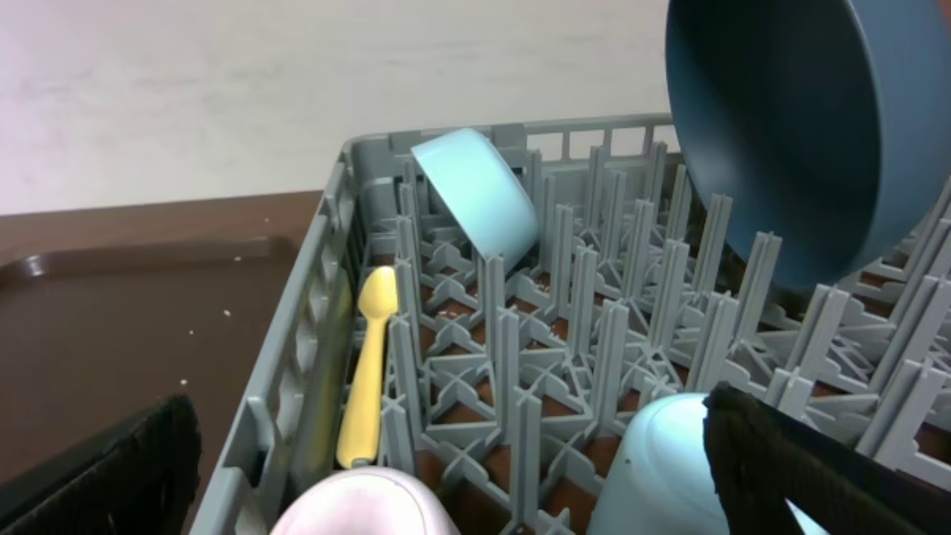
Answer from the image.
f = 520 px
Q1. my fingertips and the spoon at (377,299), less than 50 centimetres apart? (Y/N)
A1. Y

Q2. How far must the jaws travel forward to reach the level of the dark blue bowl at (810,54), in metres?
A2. 0.247 metres

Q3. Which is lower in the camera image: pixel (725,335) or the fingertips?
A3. the fingertips

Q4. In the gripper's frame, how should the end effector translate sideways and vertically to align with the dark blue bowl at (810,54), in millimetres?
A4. right: 215 millimetres and up: 50 millimetres

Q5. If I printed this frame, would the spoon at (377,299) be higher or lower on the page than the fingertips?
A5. higher

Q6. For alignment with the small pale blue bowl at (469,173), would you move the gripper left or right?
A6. right

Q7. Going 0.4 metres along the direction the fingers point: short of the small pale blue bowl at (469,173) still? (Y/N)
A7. N

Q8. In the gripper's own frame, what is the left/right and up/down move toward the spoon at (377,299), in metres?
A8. left: 0.047 metres and down: 0.115 metres

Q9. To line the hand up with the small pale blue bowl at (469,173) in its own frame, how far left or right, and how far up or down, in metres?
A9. right: 0.017 metres and down: 0.028 metres

